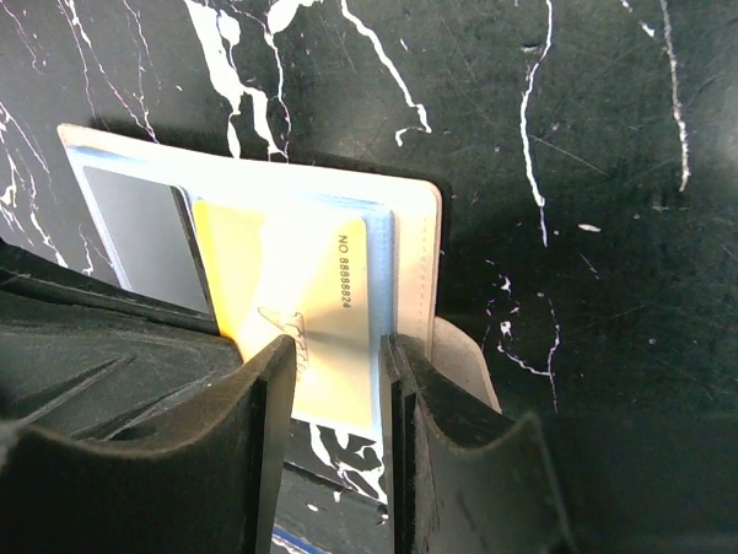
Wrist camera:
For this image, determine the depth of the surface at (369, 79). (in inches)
Roughly 4.7 inches from the viewpoint.
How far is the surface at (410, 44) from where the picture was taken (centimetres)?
11.0 centimetres from the camera.
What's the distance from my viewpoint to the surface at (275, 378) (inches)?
Looks like 4.3 inches.
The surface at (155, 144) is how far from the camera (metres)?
I'd say 0.162 metres.
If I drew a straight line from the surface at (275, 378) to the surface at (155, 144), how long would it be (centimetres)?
Looks like 10.0 centimetres.
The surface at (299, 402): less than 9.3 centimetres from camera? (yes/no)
No.
